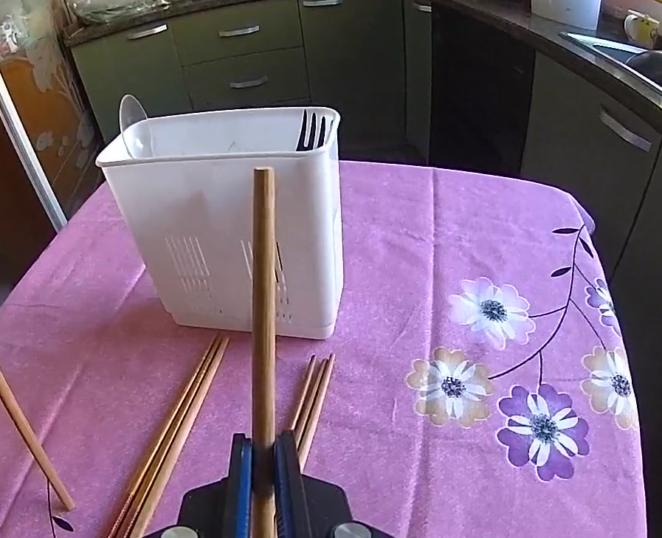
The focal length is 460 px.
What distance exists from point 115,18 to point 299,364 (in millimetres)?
1725

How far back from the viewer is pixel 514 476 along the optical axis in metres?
0.251

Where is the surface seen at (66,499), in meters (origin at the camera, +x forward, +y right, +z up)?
(0.230, -0.169, -0.147)

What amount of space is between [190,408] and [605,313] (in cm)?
35.2

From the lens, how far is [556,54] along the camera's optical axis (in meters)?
0.777

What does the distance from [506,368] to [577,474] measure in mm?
95

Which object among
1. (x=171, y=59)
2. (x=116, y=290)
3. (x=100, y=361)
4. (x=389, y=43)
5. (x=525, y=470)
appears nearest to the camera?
(x=525, y=470)

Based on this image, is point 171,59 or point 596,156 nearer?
point 596,156

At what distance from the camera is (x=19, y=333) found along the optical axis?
357mm

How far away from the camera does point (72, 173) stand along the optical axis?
1.430 metres

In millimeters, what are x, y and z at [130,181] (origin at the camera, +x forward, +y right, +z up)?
(253, -118, 56)

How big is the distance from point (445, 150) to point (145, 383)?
148.3 centimetres

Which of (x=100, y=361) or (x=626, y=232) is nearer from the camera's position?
(x=100, y=361)

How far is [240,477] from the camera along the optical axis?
9.5cm

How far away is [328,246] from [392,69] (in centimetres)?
169.0

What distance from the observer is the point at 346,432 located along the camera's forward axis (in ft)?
0.920

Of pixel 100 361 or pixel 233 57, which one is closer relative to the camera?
pixel 100 361

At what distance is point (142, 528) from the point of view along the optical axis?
0.226m

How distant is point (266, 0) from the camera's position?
1.461 metres

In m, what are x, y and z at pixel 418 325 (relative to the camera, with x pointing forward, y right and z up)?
(0.346, 0.068, -0.042)

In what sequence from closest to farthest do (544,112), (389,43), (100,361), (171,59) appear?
(100,361)
(544,112)
(171,59)
(389,43)

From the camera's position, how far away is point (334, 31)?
1.593 m

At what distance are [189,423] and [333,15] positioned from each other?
5.455 feet
